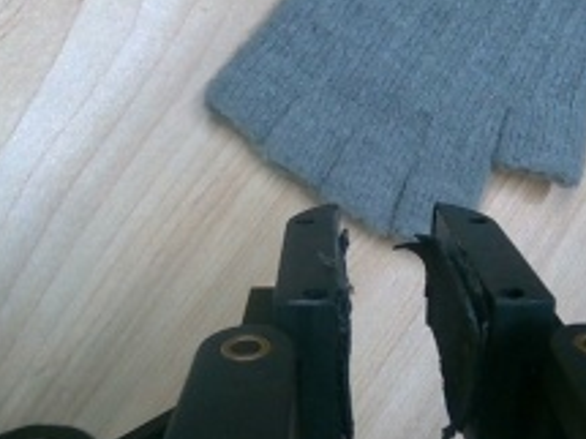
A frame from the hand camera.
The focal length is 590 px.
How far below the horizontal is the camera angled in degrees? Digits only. 76
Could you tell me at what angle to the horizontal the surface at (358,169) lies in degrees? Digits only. 1
